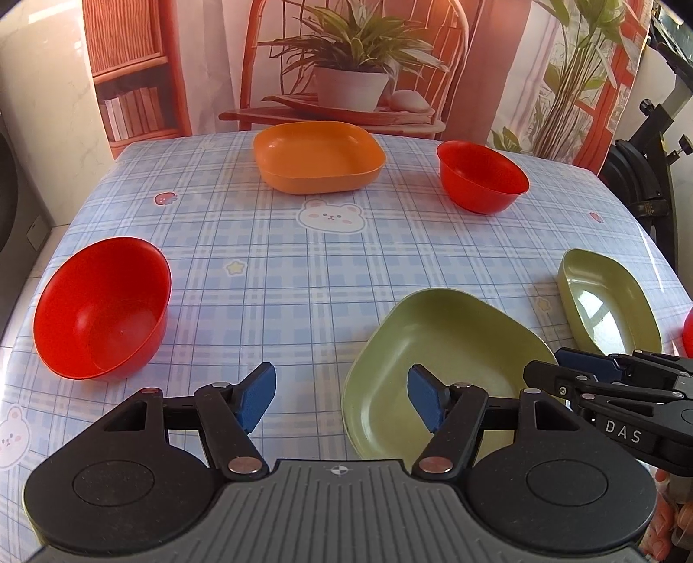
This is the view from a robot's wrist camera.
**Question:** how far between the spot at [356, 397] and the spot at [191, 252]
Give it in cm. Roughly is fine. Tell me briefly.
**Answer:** approx 18 cm

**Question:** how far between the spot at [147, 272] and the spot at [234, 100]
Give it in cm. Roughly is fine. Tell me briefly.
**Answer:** approx 45 cm

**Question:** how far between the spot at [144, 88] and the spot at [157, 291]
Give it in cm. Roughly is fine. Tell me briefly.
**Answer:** approx 48 cm

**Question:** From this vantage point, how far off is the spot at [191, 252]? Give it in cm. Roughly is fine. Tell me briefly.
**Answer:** Looks like 25 cm.

